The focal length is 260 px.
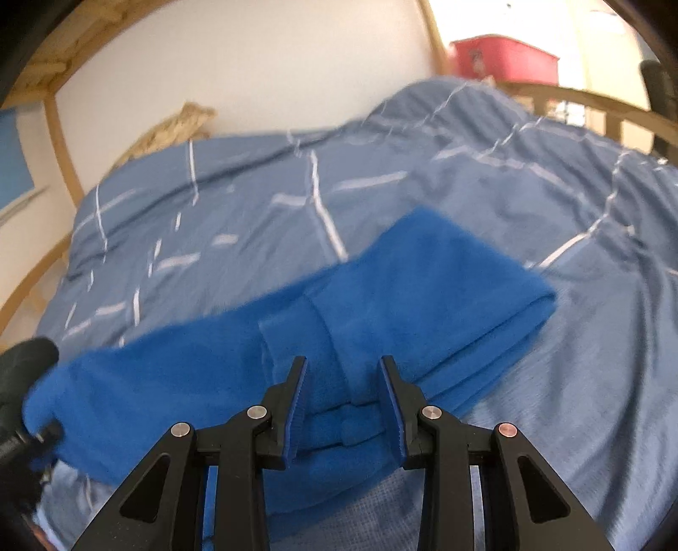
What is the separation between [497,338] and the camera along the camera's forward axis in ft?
0.419

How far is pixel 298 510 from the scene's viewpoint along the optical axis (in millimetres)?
98

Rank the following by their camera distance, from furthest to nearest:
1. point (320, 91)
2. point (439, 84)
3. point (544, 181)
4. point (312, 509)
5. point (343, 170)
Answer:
point (320, 91), point (439, 84), point (343, 170), point (544, 181), point (312, 509)

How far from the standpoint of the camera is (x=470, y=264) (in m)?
0.162

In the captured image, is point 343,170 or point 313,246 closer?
point 313,246

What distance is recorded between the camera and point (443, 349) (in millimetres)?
124

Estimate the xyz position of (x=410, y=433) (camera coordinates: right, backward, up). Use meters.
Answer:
(0.020, -0.069, -0.043)

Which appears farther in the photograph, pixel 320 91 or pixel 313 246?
pixel 320 91

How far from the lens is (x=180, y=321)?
0.840ft

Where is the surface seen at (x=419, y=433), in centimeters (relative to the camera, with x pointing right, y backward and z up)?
(2.4, -7.0, -4.4)

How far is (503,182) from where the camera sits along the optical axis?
28.5 centimetres

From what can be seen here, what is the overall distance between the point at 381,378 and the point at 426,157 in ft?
1.474

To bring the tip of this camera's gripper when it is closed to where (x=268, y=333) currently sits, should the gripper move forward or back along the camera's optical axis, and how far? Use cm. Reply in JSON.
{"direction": "forward", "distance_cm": 3.8}

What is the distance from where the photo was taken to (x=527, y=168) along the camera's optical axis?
0.296 m

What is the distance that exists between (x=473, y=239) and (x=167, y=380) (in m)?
0.256

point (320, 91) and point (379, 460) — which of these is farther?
point (320, 91)

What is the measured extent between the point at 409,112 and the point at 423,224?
0.744m

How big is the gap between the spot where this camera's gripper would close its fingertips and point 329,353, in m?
0.015

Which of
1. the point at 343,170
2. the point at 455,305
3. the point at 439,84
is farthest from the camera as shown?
the point at 439,84

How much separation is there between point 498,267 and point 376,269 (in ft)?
0.286

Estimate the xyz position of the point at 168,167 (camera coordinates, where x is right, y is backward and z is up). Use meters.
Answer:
(-0.505, -0.567, 0.361)

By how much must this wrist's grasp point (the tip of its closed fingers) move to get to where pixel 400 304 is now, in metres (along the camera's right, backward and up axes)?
(0.034, -0.027, 0.029)

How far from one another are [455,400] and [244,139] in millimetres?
875

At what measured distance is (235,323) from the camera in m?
0.195

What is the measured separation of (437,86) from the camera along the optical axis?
2.158 ft

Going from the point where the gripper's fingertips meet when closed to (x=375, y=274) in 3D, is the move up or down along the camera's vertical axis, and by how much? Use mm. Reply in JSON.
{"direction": "up", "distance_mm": 49}

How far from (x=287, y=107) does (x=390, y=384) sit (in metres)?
1.115
